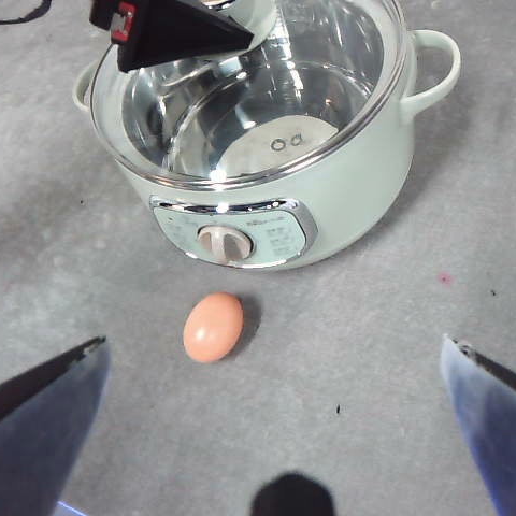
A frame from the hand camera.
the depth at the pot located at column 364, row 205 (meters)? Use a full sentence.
The depth of the pot located at column 364, row 205 is 0.364 m.
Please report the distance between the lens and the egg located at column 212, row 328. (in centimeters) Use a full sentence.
Seen from the camera, the egg located at column 212, row 328 lies at a depth of 37.1 cm.
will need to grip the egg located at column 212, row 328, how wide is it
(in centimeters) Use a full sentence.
The real-world width of the egg located at column 212, row 328 is close to 4.6 cm.
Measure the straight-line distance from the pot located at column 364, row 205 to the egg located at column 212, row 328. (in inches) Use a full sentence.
Taking depth into account, the pot located at column 364, row 205 and the egg located at column 212, row 328 are 5.9 in apart.
